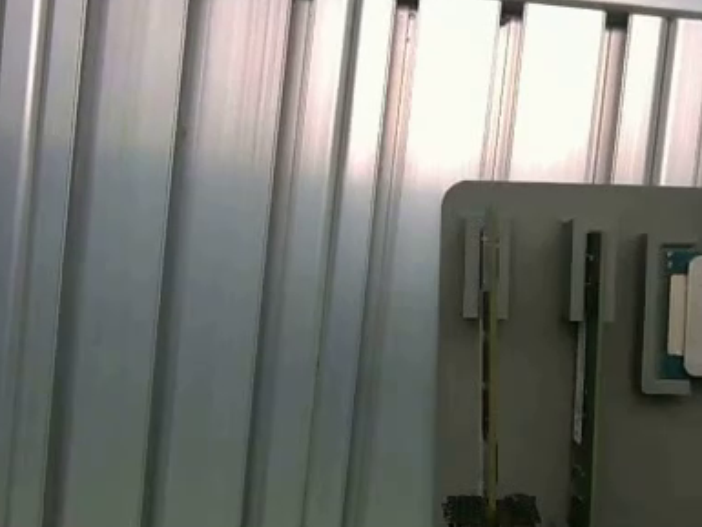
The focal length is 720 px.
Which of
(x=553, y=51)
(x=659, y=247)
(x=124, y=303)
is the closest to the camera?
(x=659, y=247)

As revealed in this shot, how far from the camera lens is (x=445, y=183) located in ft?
0.884

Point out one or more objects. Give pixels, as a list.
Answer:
- ram (489,372)

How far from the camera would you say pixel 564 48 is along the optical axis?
265 millimetres

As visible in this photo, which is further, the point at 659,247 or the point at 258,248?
the point at 258,248

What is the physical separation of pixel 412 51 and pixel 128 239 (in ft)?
0.427

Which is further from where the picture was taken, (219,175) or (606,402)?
(219,175)

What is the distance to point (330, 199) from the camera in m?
0.276

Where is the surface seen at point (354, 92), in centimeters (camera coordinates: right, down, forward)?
(0.2, -6.4, 27.6)

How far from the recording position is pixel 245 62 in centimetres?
28.2

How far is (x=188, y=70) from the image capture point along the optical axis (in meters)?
0.287

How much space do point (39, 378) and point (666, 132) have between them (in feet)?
0.843

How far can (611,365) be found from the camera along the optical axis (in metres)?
0.251

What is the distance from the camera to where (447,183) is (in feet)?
0.883

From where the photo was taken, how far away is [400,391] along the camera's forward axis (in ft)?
0.882

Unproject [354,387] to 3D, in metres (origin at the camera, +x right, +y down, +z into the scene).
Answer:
(0.002, 0.047, 0.272)

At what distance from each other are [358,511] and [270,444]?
1.65 inches

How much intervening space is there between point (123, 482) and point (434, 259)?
14.7cm
